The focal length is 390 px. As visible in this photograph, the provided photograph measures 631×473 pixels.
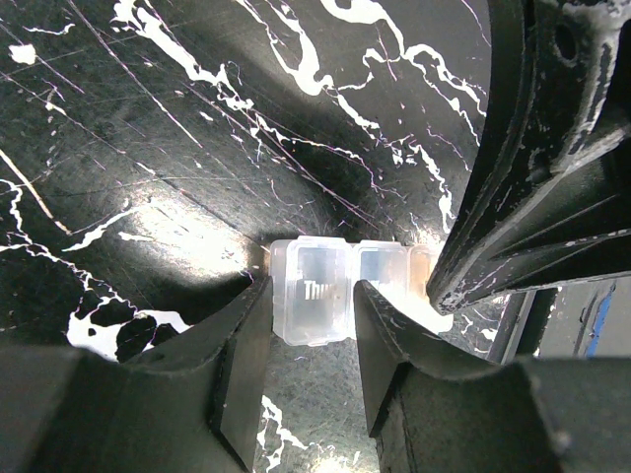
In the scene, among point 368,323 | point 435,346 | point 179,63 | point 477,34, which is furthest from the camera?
point 477,34

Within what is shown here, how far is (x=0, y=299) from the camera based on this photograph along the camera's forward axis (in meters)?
0.115

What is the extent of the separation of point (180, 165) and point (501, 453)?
0.132 m

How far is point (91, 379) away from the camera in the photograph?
0.037m

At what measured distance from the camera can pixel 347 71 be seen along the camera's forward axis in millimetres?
176

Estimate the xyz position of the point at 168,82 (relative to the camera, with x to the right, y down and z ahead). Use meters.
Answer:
(-0.054, -0.057, 0.138)

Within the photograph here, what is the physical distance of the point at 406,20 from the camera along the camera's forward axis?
0.635 feet

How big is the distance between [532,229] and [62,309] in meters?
0.156

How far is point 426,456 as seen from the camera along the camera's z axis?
6.3 centimetres

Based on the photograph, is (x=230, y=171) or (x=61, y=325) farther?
(x=230, y=171)

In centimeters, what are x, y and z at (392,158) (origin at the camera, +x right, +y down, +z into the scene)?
(3.8, -4.1, 19.0)

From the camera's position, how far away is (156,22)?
5.34 inches

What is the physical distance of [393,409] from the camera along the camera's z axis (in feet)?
0.258

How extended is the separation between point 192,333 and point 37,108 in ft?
0.296

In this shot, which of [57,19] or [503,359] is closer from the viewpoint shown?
[57,19]

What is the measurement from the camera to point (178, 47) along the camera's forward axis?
5.49 inches

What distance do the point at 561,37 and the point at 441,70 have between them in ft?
0.450

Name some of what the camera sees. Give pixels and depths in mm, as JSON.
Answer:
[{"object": "containers", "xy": [311, 291], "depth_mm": 141}]
